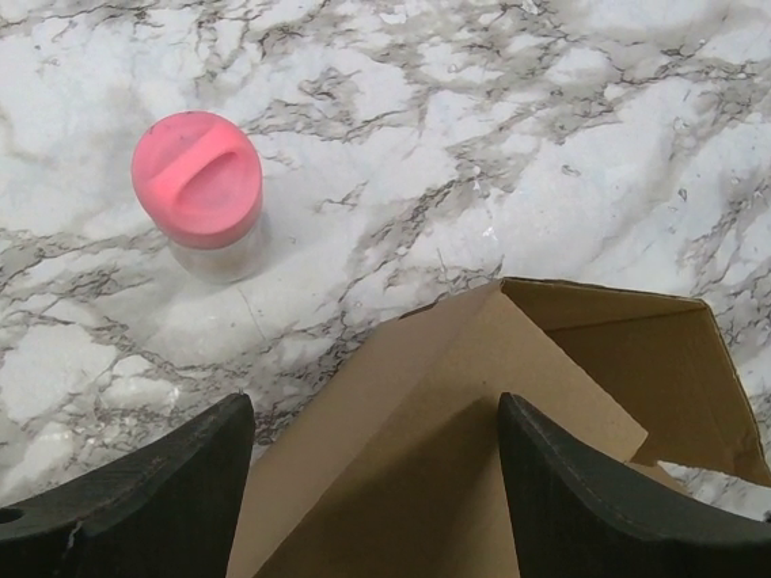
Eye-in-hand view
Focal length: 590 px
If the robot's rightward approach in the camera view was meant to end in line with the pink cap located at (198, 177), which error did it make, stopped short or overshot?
Overshot.
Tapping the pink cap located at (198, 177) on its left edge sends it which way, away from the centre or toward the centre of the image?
Toward the centre.
